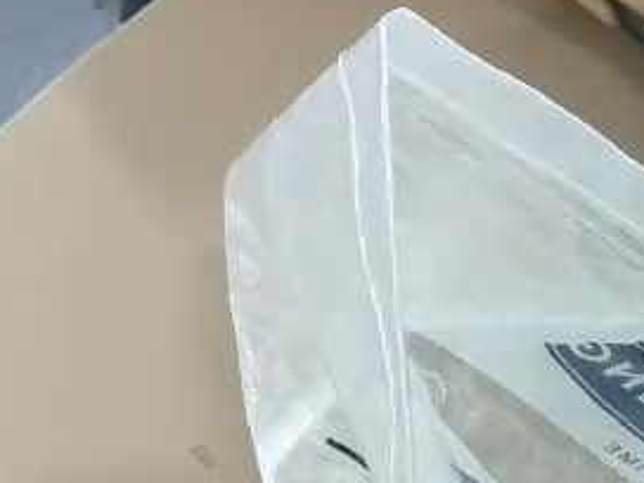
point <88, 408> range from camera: 0.38 metres.
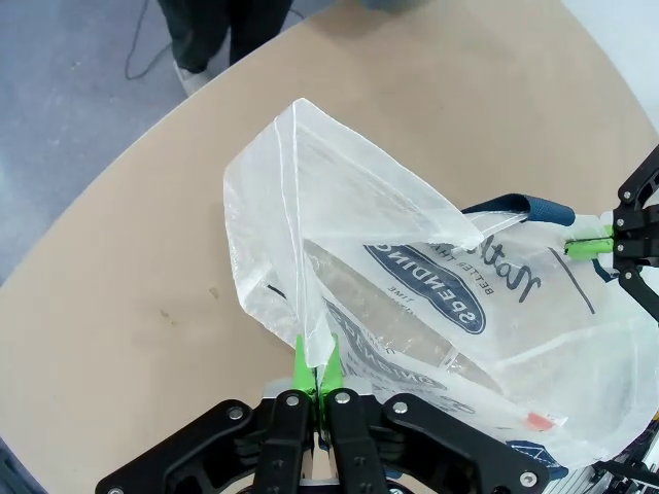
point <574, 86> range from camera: 0.48 metres.
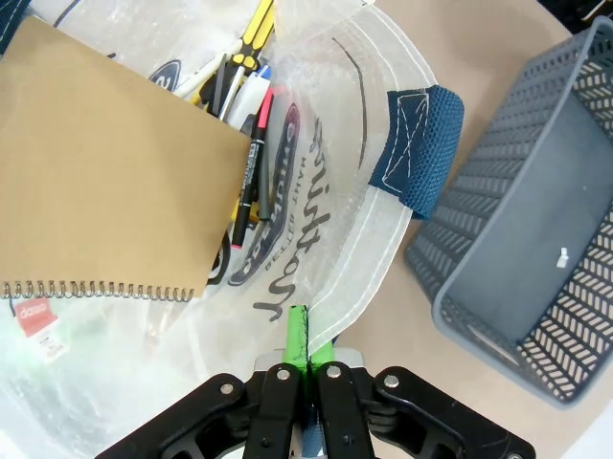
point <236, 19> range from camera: 0.28 metres.
